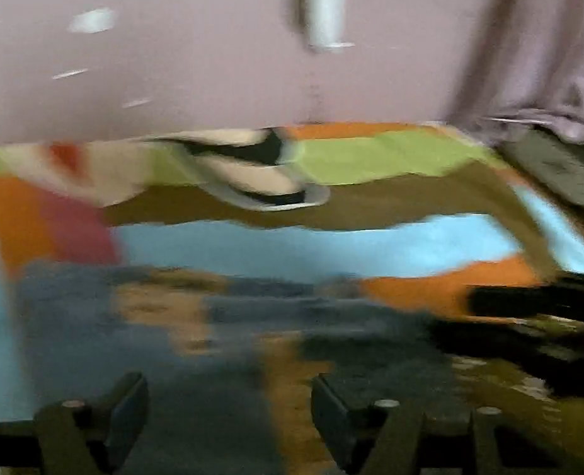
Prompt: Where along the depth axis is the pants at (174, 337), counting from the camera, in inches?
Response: Maybe 8.3in.

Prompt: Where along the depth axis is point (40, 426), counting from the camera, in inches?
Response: Maybe 3.1in.

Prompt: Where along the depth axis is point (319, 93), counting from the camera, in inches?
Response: Maybe 22.0in.

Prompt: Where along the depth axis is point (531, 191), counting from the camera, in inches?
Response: Maybe 20.9in.

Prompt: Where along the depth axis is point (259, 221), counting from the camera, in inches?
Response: Maybe 14.1in.

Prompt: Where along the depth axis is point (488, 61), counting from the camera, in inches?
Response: Maybe 26.8in.

